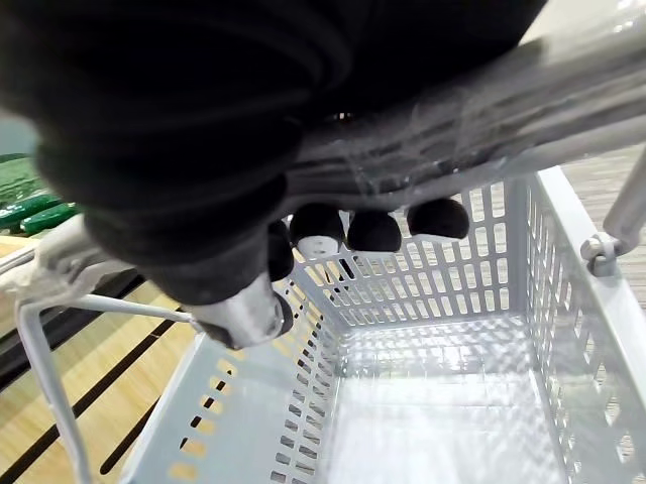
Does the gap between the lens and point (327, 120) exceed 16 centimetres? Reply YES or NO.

NO.

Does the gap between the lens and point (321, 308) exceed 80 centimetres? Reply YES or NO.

NO.

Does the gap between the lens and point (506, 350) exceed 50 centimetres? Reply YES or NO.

NO.

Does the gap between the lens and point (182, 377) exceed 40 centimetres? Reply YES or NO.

NO.

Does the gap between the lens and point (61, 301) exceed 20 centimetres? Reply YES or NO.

NO.

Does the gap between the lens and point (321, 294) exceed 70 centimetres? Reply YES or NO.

NO.

